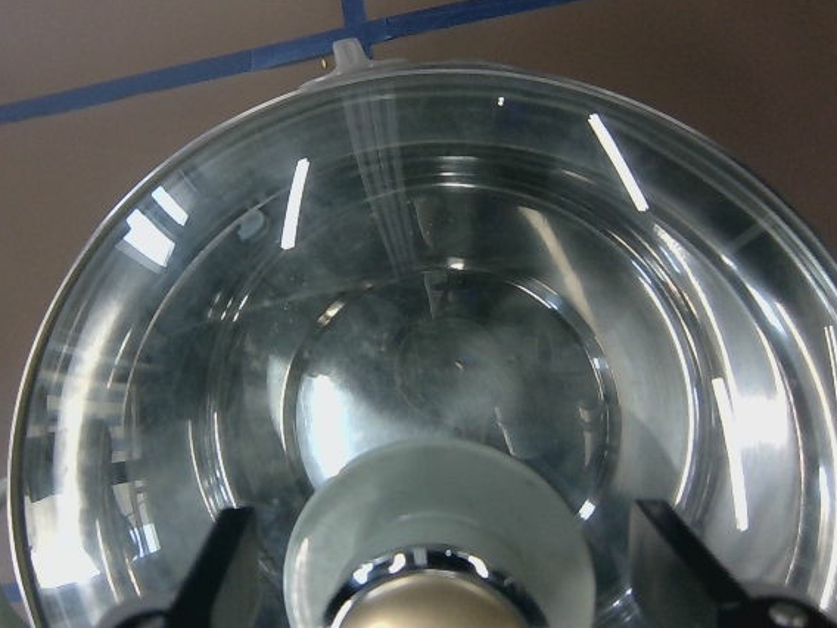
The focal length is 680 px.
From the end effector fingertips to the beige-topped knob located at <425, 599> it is 38 millimetres.
